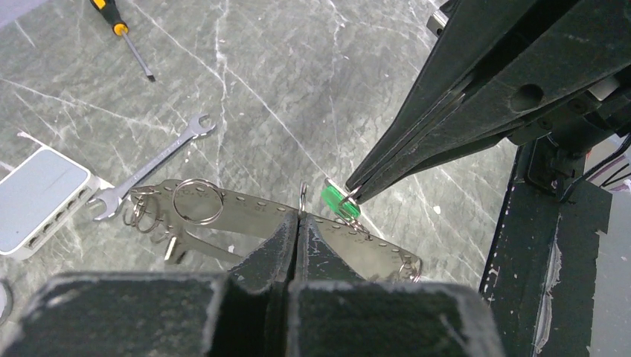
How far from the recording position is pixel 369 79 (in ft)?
1.55

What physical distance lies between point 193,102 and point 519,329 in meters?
0.46

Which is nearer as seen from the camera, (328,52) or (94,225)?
(94,225)

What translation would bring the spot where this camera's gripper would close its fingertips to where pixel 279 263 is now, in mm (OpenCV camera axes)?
(-4, 5, -62)

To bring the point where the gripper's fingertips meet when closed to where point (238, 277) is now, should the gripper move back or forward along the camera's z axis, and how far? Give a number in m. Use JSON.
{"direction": "back", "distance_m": 0.073}

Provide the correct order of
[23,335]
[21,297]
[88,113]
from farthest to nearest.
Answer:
[88,113], [21,297], [23,335]

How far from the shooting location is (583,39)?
3.30 inches

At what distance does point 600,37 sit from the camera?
82 millimetres

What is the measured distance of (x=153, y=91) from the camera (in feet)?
1.38

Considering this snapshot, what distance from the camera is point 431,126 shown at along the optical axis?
0.12 metres

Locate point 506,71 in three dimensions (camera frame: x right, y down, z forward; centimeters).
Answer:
(6.0, -3.4, 9.9)

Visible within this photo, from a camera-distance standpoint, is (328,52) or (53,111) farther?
(328,52)

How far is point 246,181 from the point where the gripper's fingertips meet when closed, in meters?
0.24

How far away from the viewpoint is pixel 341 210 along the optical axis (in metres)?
0.16

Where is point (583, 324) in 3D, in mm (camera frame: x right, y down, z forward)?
(287, 154, 340)

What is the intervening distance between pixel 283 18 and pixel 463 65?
1.553 feet

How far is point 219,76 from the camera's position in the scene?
17.49 inches

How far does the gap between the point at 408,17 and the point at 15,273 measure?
0.63m

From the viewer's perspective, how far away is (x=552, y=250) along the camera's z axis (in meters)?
0.38

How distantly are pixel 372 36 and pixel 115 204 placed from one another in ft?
1.45

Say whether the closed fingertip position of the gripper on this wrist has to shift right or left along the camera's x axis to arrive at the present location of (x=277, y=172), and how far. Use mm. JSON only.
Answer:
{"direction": "left", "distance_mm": 39}

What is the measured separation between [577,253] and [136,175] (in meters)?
0.52

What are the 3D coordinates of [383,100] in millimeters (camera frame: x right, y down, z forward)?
(98, -114, 458)

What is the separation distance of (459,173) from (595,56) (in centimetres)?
35.2

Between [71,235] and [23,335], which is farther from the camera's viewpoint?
[71,235]

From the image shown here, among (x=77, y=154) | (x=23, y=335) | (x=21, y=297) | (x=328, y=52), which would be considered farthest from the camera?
(x=328, y=52)

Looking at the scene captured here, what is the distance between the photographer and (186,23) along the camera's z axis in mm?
484
